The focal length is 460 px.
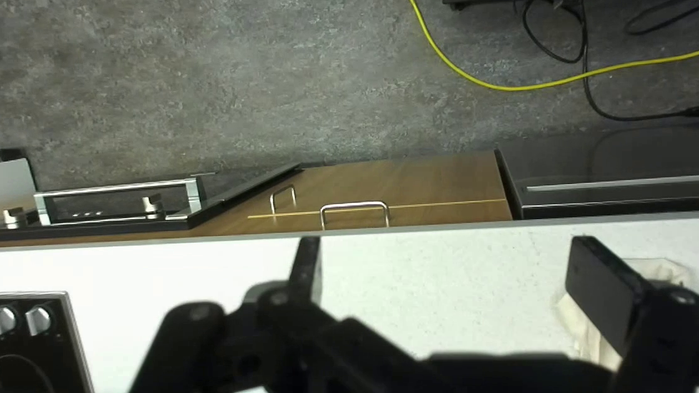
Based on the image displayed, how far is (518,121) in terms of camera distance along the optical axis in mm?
1313

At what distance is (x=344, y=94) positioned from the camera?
144.3 centimetres

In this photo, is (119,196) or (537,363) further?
(119,196)

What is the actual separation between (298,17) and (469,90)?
57.4 cm

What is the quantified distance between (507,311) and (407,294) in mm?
121

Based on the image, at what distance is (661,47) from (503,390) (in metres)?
1.410

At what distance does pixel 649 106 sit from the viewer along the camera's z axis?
1217 millimetres

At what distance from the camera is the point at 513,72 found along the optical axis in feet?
4.246

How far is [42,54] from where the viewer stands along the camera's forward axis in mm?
1684

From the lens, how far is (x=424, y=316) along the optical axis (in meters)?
0.585

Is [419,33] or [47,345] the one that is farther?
[419,33]

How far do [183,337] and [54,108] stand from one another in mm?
1986

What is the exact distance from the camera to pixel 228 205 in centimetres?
93.5

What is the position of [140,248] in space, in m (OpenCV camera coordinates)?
(-0.312, 0.078, 0.687)

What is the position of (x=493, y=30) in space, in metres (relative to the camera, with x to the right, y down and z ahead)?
(0.410, -0.470, 1.289)

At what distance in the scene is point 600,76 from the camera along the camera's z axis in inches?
48.53

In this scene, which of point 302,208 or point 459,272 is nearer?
point 459,272
